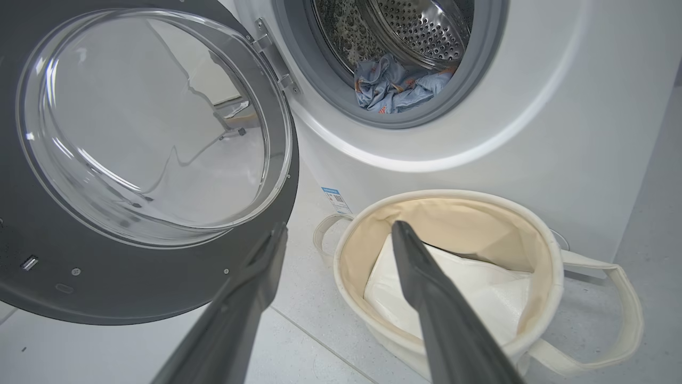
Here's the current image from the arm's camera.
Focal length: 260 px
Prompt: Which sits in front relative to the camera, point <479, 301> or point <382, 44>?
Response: Point <479, 301>

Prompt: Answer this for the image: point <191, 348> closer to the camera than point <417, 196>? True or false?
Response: True

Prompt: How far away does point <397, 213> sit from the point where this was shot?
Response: 0.528 m

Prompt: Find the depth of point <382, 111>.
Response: 0.481 m

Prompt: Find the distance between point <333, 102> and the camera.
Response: 0.522 m

